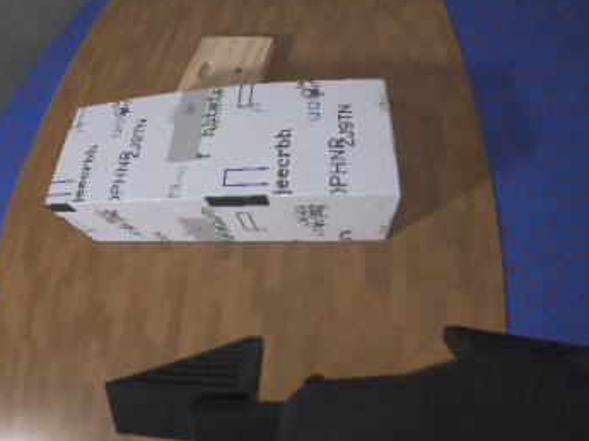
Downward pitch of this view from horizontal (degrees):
66 deg
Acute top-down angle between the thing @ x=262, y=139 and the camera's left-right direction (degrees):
2 deg
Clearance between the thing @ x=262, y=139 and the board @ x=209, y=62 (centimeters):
4.1 cm
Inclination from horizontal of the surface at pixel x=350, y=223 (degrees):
90 deg
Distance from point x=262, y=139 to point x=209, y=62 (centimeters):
16.1 cm
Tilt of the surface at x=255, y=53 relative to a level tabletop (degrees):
1 deg
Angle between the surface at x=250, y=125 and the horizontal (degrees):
0 deg
